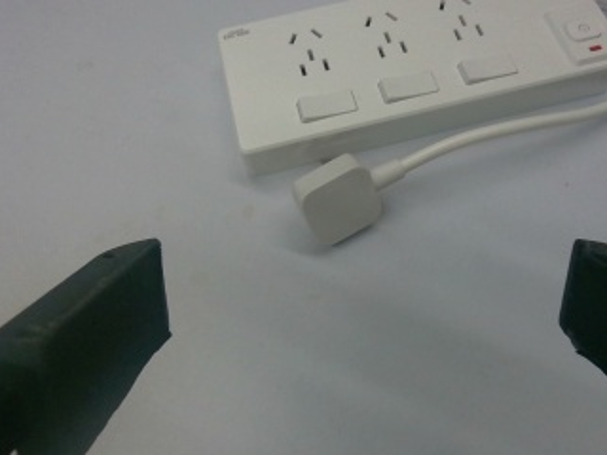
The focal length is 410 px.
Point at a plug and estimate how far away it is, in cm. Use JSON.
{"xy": [336, 194], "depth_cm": 18.8}
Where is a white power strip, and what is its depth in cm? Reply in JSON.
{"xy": [359, 74], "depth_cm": 21.9}
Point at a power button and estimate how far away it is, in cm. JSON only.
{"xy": [583, 31], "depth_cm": 21.9}
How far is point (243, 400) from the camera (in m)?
0.19
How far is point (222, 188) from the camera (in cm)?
22.7
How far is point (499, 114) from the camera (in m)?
0.23
